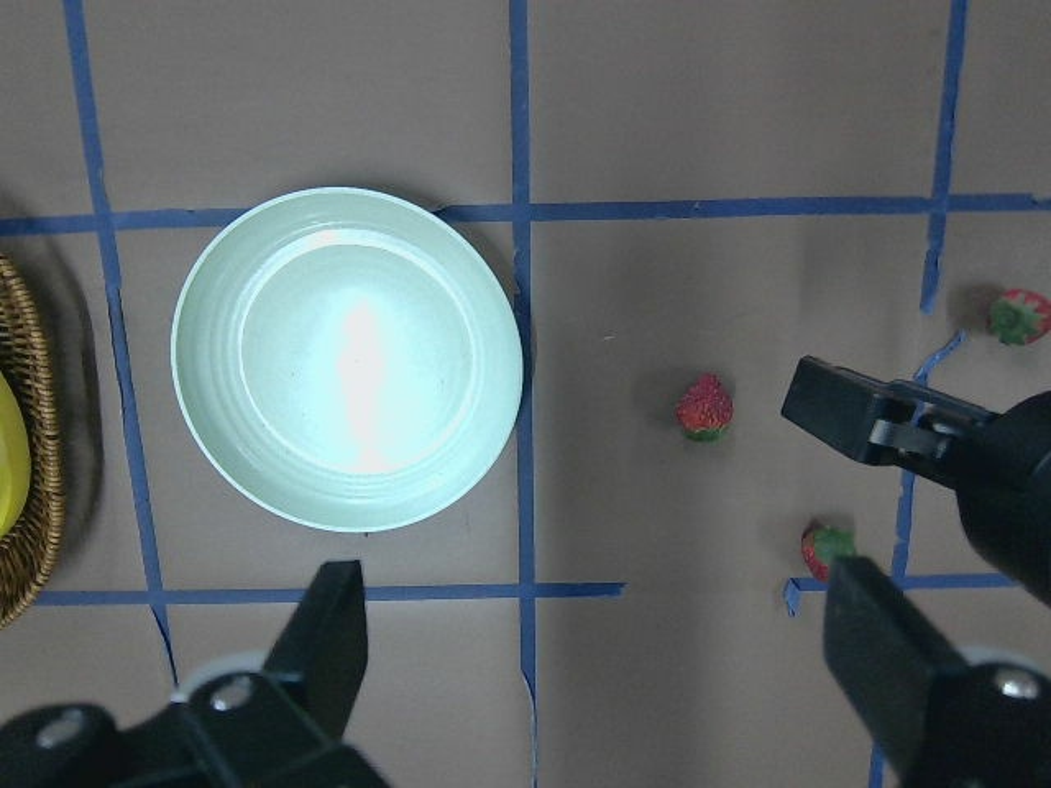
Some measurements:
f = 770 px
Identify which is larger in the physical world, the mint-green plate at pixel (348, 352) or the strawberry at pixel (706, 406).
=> the mint-green plate
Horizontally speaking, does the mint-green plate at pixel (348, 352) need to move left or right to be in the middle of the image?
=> right
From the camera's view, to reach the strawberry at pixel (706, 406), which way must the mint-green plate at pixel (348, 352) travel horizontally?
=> right
